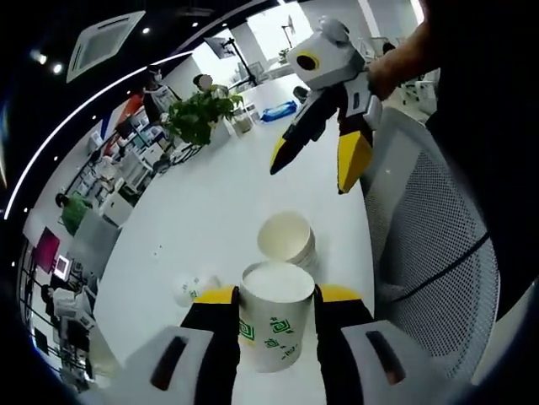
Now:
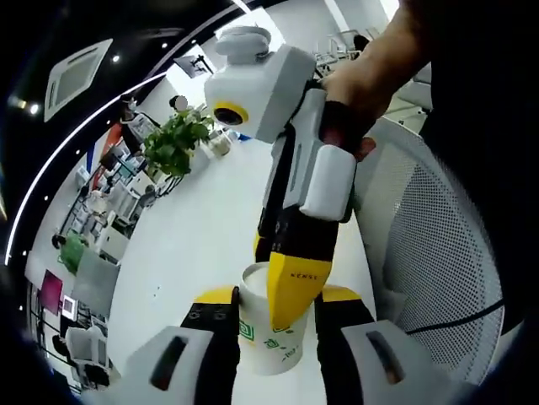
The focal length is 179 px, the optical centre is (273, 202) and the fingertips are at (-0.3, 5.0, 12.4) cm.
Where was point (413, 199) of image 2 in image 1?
[418, 184]
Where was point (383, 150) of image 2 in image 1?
[393, 138]
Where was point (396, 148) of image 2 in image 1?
[404, 135]
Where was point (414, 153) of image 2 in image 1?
[421, 141]
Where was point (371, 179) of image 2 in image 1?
[381, 164]
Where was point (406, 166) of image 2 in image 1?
[412, 152]
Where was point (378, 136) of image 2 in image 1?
[390, 123]
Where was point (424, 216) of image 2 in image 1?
[425, 200]
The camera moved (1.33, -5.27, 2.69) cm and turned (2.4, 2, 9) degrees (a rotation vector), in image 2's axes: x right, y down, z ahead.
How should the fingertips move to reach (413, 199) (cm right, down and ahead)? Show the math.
Same point in image 1: (418, 184)
Lens distortion: too large to triangulate
Depth by eye ≈ 21.0 cm
Right of the camera ≈ 21.3 cm
Down from the camera ≈ -0.4 cm
From the fingertips = (right, down, depth) − fingertips = (21.3, -0.4, 21.0) − (-0.3, 5.0, 12.4) = (21.6, -5.4, 8.6) cm
Between the fingers? no
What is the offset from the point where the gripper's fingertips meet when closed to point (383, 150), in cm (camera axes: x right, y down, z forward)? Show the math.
Same point in image 1: (393, 138)
Lens distortion: too large to triangulate
Depth by eye ≈ 24.2 cm
Right of the camera ≈ 17.9 cm
Down from the camera ≈ -8.4 cm
From the fingertips = (right, down, depth) − fingertips = (17.9, -8.4, 24.2) − (-0.3, 5.0, 12.4) = (18.2, -13.4, 11.8) cm
Between the fingers? no
